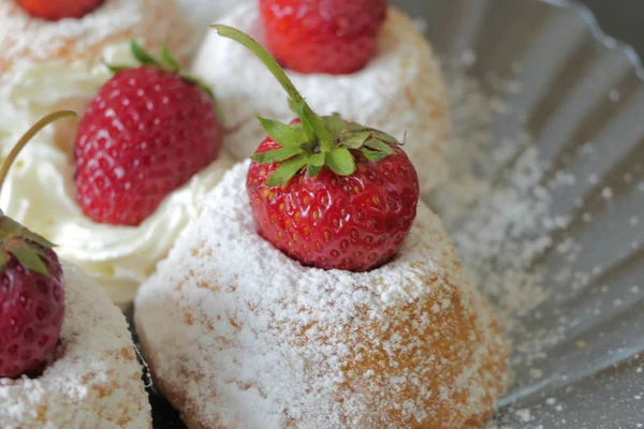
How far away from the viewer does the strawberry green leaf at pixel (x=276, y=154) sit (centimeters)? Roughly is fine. about 19 cm
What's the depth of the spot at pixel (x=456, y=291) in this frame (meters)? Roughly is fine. about 0.20 m
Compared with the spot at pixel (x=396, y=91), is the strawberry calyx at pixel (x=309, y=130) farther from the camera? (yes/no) no
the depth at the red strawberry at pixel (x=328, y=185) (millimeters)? about 187 mm
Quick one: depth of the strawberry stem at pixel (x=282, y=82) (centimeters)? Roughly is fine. about 19 cm
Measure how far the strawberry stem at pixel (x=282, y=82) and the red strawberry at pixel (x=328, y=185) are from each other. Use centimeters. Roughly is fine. about 2 cm
